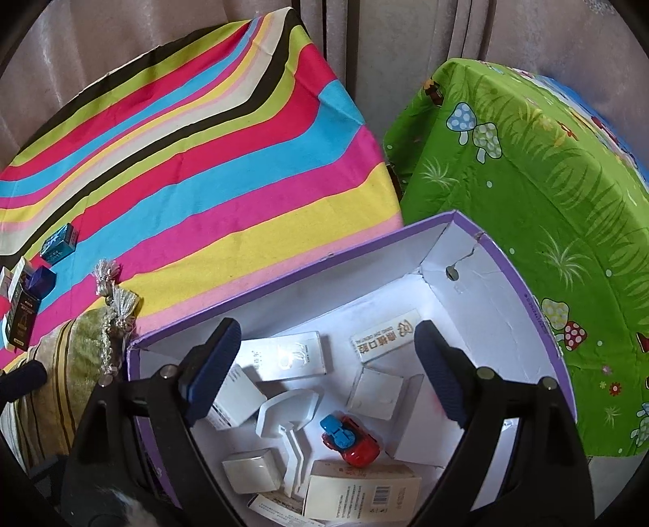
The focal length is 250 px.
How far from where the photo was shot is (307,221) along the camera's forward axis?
199 millimetres

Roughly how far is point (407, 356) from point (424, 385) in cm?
4.7

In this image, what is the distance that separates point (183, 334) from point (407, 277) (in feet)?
0.78

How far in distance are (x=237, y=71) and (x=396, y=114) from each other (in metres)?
0.59

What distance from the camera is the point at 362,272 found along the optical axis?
0.21 m

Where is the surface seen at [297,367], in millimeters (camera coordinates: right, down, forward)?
(-27, 99, 203)

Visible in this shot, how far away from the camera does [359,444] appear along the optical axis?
0.17 metres

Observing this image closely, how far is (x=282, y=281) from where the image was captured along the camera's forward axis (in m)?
0.17

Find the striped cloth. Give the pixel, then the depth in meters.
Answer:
(203, 162), 0.249 meters

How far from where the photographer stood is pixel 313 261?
0.18 metres

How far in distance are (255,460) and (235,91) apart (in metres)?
0.51

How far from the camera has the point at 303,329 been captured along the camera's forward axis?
25.4cm

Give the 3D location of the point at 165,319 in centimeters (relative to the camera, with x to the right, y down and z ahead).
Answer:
(-12.2, 5.0, 15.5)

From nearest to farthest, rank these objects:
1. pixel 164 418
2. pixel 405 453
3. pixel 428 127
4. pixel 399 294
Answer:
pixel 164 418 → pixel 405 453 → pixel 399 294 → pixel 428 127

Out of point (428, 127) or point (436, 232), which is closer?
point (436, 232)

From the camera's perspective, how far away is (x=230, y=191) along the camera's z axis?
0.727 feet

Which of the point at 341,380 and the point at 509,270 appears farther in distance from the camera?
the point at 341,380

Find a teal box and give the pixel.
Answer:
[58,243]

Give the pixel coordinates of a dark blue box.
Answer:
[40, 281]

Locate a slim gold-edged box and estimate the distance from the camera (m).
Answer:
(383,338), 0.236 m

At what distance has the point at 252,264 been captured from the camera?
0.18m

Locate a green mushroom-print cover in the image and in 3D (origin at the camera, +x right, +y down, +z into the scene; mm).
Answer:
(527,203), at (270, -68, 255)

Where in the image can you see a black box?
(22, 320)
